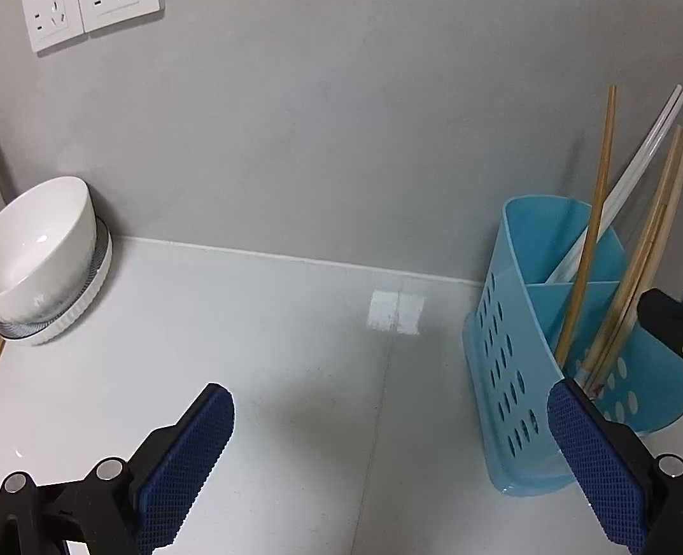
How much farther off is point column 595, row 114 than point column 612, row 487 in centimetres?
Depth difference is 14 centimeters.

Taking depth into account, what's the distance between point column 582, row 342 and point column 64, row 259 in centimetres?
Looks like 42 centimeters.

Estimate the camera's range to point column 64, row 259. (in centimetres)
29 centimeters.

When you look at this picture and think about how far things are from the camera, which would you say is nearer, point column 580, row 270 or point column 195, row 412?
Point column 195, row 412 is the nearer one.

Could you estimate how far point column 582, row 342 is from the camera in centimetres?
Its depth is about 22 centimeters.

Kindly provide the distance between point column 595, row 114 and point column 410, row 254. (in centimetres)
Roughly 19 centimeters in a straight line.

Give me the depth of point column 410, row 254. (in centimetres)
Approximately 34 centimeters.

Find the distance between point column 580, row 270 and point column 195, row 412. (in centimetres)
They're about 20 centimeters apart.

